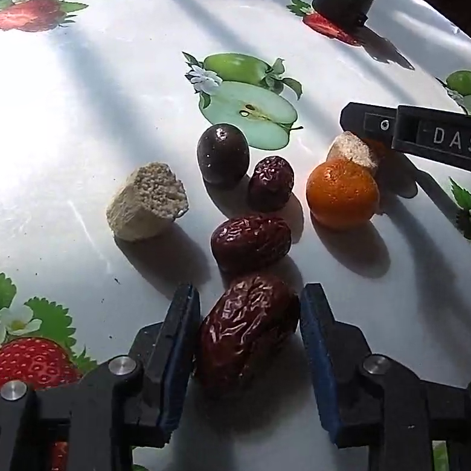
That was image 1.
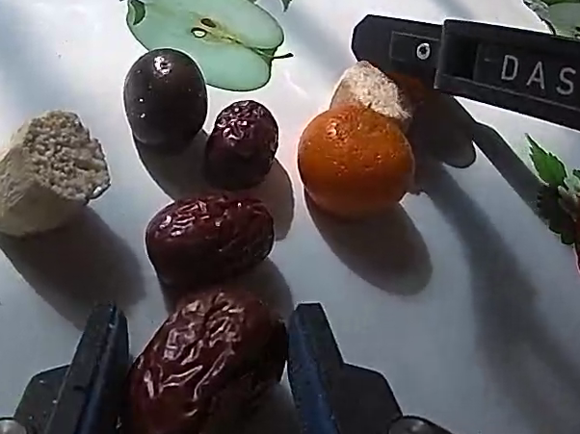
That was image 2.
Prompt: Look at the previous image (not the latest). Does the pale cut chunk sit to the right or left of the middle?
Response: left

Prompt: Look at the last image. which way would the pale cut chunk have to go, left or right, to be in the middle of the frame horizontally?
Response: right

